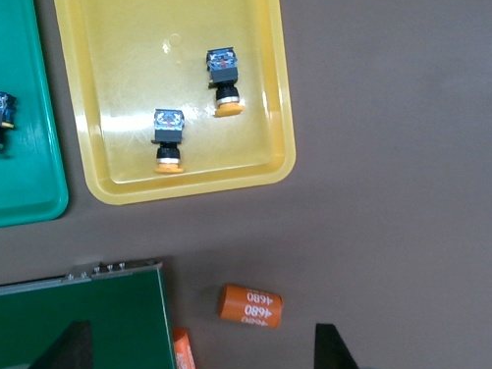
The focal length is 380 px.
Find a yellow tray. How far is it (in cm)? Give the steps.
Location: (141, 21)
Edge pixels: (69, 82), (285, 59)
Apparent size = sqrt((285 - 69)**2 + (82 - 59)**2) = 217 px
Physical size ~ 26.3 cm
Distance from the camera = focal length * physical size / apparent size = 380 * 26.3 / 217 = 46.1 cm
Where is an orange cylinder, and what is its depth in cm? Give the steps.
Location: (244, 305)
Edge pixels: (220, 300), (281, 313)
Apparent size = sqrt((281 - 220)**2 + (313 - 300)**2) = 62 px
Physical size ~ 8.2 cm
Distance from the camera = focal length * physical size / apparent size = 380 * 8.2 / 62 = 50.3 cm
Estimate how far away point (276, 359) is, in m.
0.549
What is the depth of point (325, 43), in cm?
50.5
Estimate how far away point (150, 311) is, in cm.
44.9
